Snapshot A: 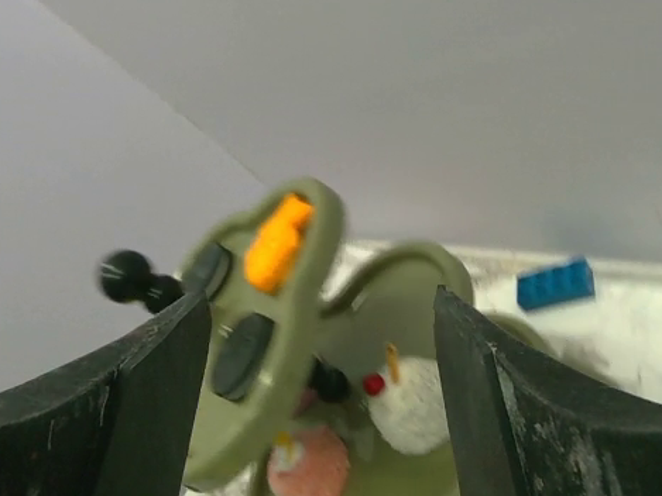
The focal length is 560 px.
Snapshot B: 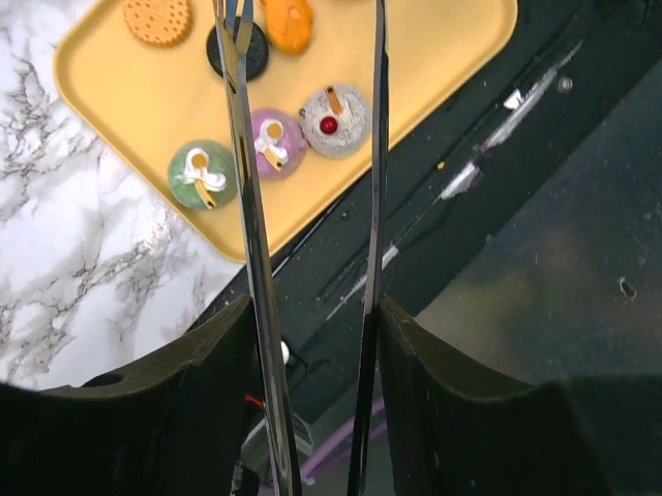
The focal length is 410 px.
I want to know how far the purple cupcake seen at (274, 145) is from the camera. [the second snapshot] 29.7 centimetres
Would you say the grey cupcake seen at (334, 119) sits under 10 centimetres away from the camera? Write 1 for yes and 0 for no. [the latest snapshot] 0
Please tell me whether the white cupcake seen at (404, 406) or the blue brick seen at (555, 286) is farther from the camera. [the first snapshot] the blue brick
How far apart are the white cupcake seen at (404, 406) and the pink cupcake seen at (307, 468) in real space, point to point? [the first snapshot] 8.3 centimetres
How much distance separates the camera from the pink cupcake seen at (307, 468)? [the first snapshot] 35.3 centimetres
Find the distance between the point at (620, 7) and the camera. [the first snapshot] 25.9 centimetres
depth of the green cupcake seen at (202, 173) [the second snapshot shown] 30.0 centimetres
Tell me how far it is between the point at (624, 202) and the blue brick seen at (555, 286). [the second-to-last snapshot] 11.1 centimetres
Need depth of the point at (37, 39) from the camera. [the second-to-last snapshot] 62.2 centimetres
